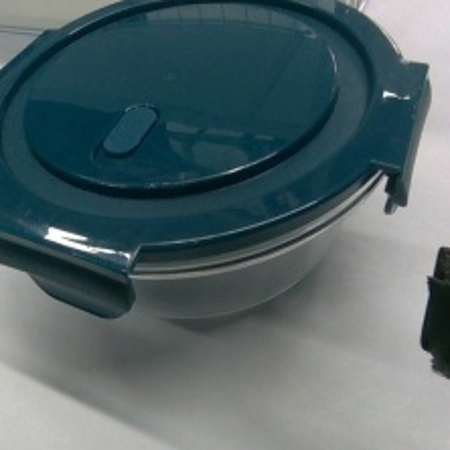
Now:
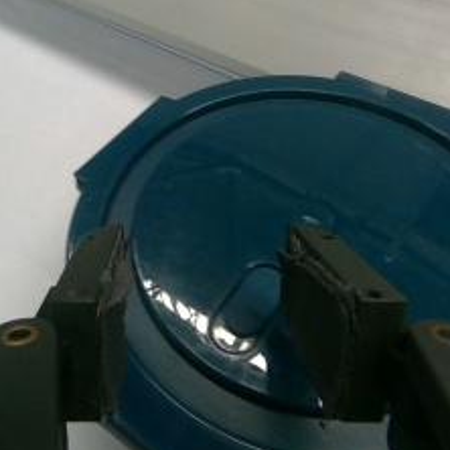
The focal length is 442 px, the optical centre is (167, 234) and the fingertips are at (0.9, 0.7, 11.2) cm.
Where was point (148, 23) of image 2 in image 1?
[51, 16]
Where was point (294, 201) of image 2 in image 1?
[156, 69]
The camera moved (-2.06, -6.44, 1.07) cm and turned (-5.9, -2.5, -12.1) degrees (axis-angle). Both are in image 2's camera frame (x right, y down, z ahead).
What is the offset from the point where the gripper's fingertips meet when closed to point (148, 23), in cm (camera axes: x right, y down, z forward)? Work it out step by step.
Match in image 1: (51, 16)
Lens distortion: small
With the camera's turn undone = (51, 16) rotated by (5.9, 2.5, 12.1) degrees = (120, -60)
Parallax in y = -60 - 23 = -83 px
Pixels from centre = -60 - 234 = -294 px
Depth = (focal length · move down - pixels from centre · move ahead) / parallax = (442 · (-6.44) - (-294) · 1.07) / (-83) = (-2846.48 - (-314.58)) / (-83) = -2531.9 / (-83) = 30.5 cm
Right of the camera = (x - centre x) · depth / focal length = (148 - 167) · 30.5 / 442 = -1.3 cm
Down from the camera = (y - centre y) · depth / focal length = (23 - 234) · 30.5 / 442 = -14.6 cm
Offset = (right, down, depth) - fingertips = (-1.3, -14.6, 30.5) - (0.9, 0.7, 11.2) = (-2.2, -15.3, 19.3) cm
Between the fingers? no
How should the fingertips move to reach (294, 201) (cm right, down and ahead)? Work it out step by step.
Match in image 1: (156, 69)
Lens distortion: small
With the camera's turn undone = (156, 69) rotated by (5.9, 2.5, 12.1) degrees = (217, 18)
Parallax in y = 18 - 201 = -183 px
Pixels from centre = 18 - 234 = -216 px
Depth = (focal length · move down - pixels from centre · move ahead) / parallax = (442 · (-6.44) - (-216) · 1.07) / (-183) = (-2846.48 - (-231.12)) / (-183) = -2615.36 / (-183) = 14.3 cm
Right of the camera = (x - centre x) · depth / focal length = (294 - 167) · 14.3 / 442 = 4.1 cm
Down from the camera = (y - centre y) · depth / focal length = (201 - 234) · 14.3 / 442 = -1.1 cm
Offset = (right, down, depth) - fingertips = (4.1, -1.1, 14.3) - (0.9, 0.7, 11.2) = (3.2, -1.8, 3.1) cm
Between the fingers? no
